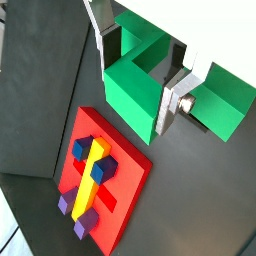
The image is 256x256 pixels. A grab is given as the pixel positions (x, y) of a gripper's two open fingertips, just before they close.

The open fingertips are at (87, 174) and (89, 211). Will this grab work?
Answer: No

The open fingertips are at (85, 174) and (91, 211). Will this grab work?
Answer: No

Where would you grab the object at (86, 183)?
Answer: [[82, 168], [101, 195]]

